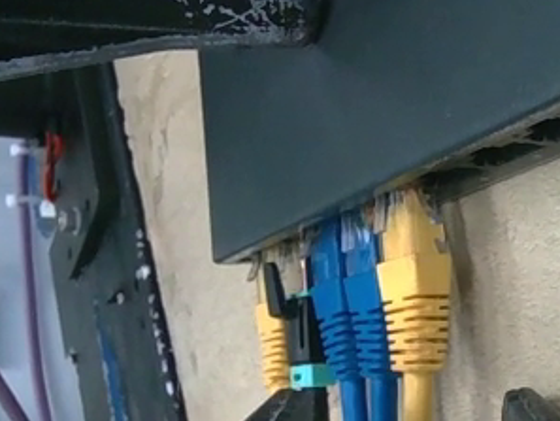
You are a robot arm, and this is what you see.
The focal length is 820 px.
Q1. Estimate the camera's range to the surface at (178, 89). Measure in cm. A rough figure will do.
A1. 31 cm

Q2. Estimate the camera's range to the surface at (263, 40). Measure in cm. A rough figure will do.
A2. 17 cm

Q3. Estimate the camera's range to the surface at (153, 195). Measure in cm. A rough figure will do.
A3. 34 cm

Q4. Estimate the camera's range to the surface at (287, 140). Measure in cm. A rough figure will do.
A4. 18 cm

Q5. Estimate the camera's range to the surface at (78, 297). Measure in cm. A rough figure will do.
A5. 42 cm

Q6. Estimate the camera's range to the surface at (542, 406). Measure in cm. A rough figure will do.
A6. 12 cm

